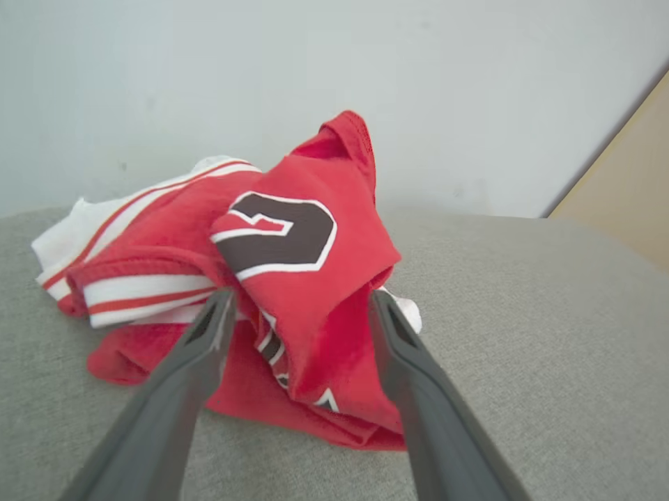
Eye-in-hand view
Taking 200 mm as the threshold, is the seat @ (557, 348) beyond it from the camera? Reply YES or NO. YES.
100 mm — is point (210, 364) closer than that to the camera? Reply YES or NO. YES.
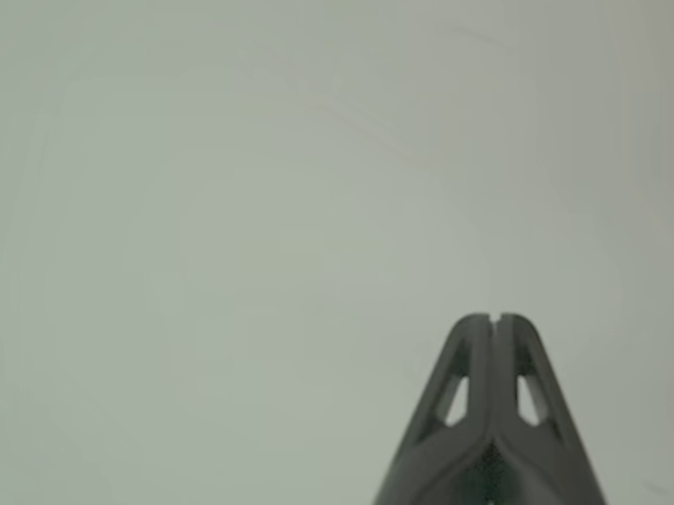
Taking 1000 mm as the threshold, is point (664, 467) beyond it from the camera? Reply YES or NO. NO.
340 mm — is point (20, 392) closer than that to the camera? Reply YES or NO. NO.
